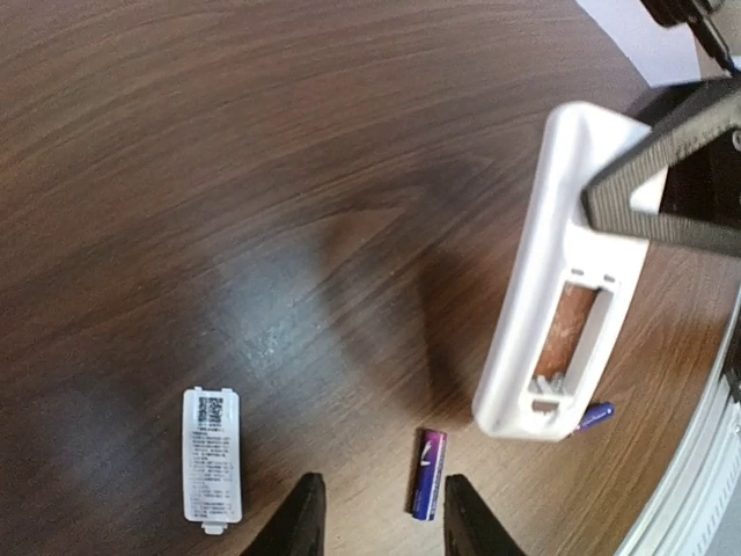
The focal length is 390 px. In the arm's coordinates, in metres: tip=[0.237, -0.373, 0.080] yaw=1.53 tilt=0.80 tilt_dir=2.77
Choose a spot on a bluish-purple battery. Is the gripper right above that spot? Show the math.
Bluish-purple battery: pixel (433, 443)
Where the gripper would land: (331, 459)
Error right in the picture ≈ 0.048 m
Error up in the picture ≈ 0.007 m
Picture right, in the arm's axes = (cos(yaw), sin(yaw)) = (cos(1.53), sin(1.53)) = (0.041, 0.999)
Picture up, in the arm's axes = (-sin(yaw), cos(yaw)) = (-0.999, 0.041)
Move = error right × picture right + error up × picture up = 0.048 × (0.041, 0.999) + 0.007 × (-0.999, 0.041) = (-0.005, 0.048) m
Goal = tip + move = (0.237, -0.373) + (-0.005, 0.048) = (0.232, -0.325) m
Distance to move = √((-0.005)² + 0.048²) = 0.048 m
Lined up (within 0.02 m)? 0.048 ≥ 0.02, so no
